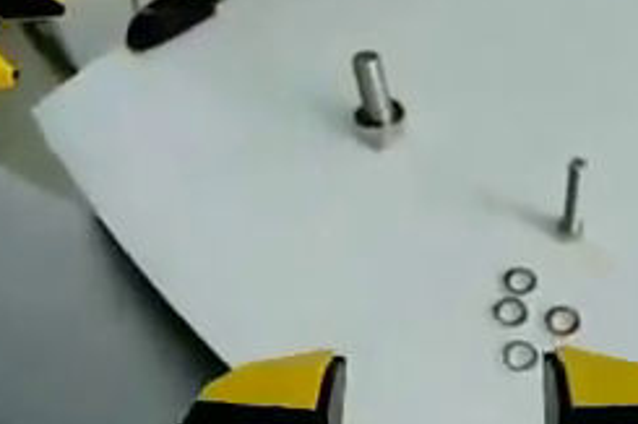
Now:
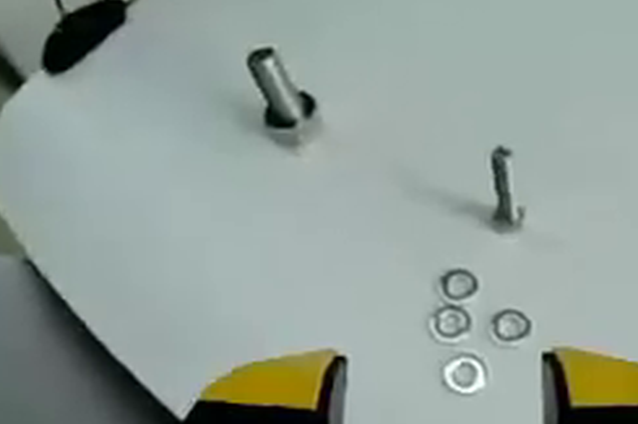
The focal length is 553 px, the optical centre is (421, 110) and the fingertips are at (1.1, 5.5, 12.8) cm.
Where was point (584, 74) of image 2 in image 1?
out of view
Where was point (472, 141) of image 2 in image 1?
[542, 161]
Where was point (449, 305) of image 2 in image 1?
[509, 298]
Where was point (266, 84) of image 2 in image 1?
[365, 84]
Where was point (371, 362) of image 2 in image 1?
[428, 343]
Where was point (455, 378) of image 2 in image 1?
[510, 360]
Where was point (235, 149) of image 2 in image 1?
[318, 142]
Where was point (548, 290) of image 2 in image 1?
[601, 294]
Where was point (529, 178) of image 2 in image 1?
[591, 193]
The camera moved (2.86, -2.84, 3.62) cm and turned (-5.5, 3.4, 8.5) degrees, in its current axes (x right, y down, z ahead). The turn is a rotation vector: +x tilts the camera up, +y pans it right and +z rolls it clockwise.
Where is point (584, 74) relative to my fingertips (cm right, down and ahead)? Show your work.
Match in image 1: out of view, so can't triangulate
Estimated depth ~ 33.3 cm
Right of the camera ~ 10.1 cm
Down from the camera ~ -2.3 cm
Offset = (right, down, depth) - fingertips = (10.1, -2.3, 33.3) - (1.1, 5.5, 12.8) = (9.0, -7.8, 20.5) cm
If I closed now, would that point be between the fingertips? no
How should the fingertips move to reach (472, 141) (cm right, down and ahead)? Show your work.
Match in image 1: (542, 161)
Lens distortion: small
Corrected for the turn = (542, 161) rotated by (5.5, -3.4, -8.5) degrees = (510, 92)
Disparity in y = 92 - 141 = -49 px
Pixels from centre = 92 - 110 = -18 px
Depth = (focal length * move down - pixels from centre * move ahead) / disparity = (553 * (-2.84) - (-18) * 3.62) / (-49) = (-1570.52 - (-65.16)) / (-49) = -1505.36 / (-49) = 30.7 cm
Right of the camera = (x - centre x) * depth / focal length = (472 - 421) * 30.7 / 553 = 2.8 cm
Down from the camera = (y - centre y) * depth / focal length = (141 - 110) * 30.7 / 553 = 1.7 cm
Offset = (right, down, depth) - fingertips = (2.8, 1.7, 30.7) - (1.1, 5.5, 12.8) = (1.7, -3.8, 17.9) cm
If I closed now, would that point be between the fingertips? no
